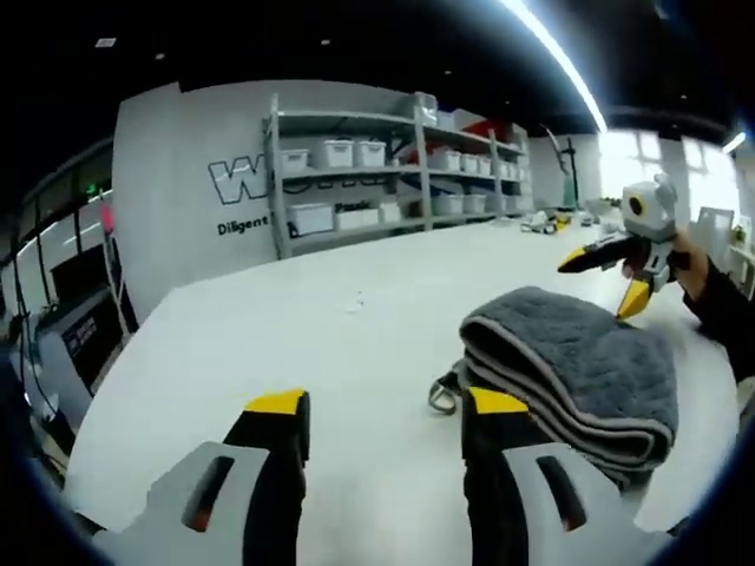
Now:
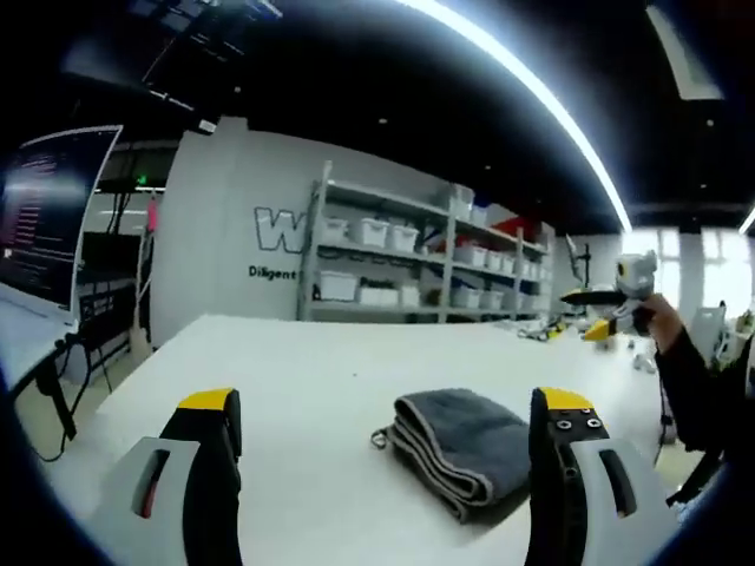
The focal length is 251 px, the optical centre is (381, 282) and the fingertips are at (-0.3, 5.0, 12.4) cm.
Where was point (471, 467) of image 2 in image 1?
[624, 412]
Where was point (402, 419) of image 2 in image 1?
[480, 354]
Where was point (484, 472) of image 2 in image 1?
[647, 414]
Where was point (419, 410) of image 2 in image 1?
[512, 334]
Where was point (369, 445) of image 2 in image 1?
[427, 410]
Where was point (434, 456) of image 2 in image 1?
[564, 410]
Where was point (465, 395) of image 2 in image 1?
[541, 295]
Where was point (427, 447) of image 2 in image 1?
[547, 395]
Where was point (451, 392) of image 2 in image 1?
[522, 293]
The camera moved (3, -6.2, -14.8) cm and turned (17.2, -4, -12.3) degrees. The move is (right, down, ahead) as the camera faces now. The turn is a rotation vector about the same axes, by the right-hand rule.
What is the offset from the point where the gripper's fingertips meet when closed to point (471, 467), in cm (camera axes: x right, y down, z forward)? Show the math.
Same point in image 1: (624, 412)
Lens distortion: too large to triangulate
Estimated depth ≈ 18.4 cm
Right of the camera ≈ 8.8 cm
Down from the camera ≈ 18.1 cm
Offset = (right, down, depth) - fingertips = (8.8, 18.1, 18.4) - (-0.3, 5.0, 12.4) = (9.1, 13.1, 6.0) cm
If I closed now, would that point be between the fingertips? no
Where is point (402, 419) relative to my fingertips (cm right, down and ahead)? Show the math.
Same point in image 1: (480, 354)
Lens distortion: significant, but it mostly cancels in the depth
Without the rotation = (480, 354) rotated by (-17.2, 4, 12.3) degrees = (489, 477)
Parallax in x = 489 - 402 = 87 px
Pixels from centre = 489 - 381 = 108 px
Depth = (focal length × move right - pixels from centre × move ahead) / parallax = (251 × 3 - 108 × (-14.8)) / 87 = (753 - (-1598.4)) / 87 = 2351.4 / 87 = 27.0 cm
Right of the camera ≈ 2.6 cm
Down from the camera ≈ 16.5 cm
Offset = (right, down, depth) - fingertips = (2.6, 16.5, 27.0) - (-0.3, 5.0, 12.4) = (2.9, 11.5, 14.6) cm
If I closed now, would that point be between the fingertips? no
